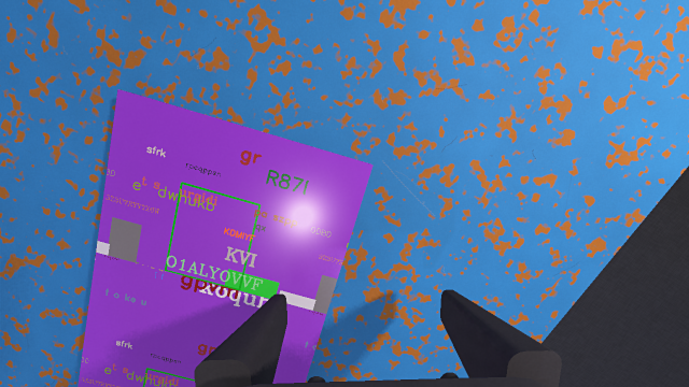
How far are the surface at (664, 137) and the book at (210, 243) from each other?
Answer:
My estimate is 0.24 m.
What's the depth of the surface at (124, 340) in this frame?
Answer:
0.14 m, roughly.
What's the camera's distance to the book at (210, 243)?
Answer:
Close to 0.13 m.
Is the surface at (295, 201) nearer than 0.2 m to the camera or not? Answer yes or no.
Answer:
yes
